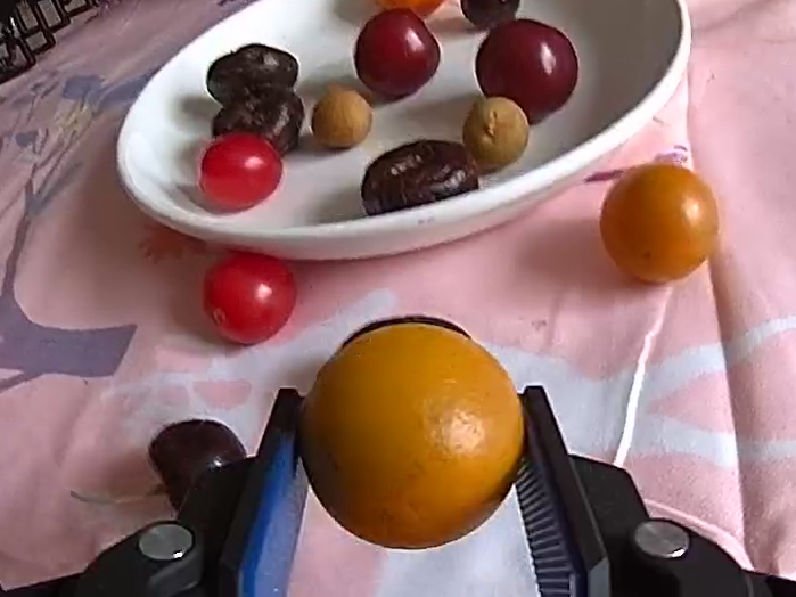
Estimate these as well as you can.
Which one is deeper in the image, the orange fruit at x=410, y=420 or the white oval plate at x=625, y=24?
the white oval plate
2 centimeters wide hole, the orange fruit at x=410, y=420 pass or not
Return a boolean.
false
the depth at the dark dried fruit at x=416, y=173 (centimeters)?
23.0 centimeters
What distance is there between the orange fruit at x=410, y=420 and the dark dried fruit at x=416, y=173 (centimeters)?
13.8 centimeters
